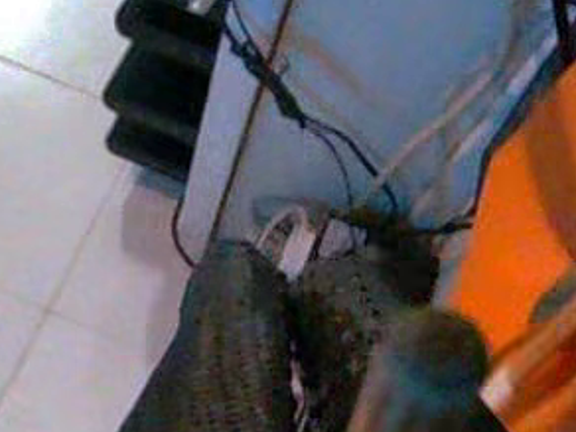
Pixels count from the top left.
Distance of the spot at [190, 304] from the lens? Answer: Around 3.3 in.
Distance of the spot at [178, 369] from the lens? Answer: Around 2.8 in.
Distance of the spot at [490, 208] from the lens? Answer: Around 16.7 in.
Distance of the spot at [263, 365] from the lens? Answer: Around 2.8 in.
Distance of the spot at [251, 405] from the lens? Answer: Around 2.6 in.
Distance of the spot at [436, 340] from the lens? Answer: Around 2.5 in.
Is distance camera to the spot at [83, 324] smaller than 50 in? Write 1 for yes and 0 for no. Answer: 1
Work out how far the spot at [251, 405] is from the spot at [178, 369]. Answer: It's about 0.3 in.
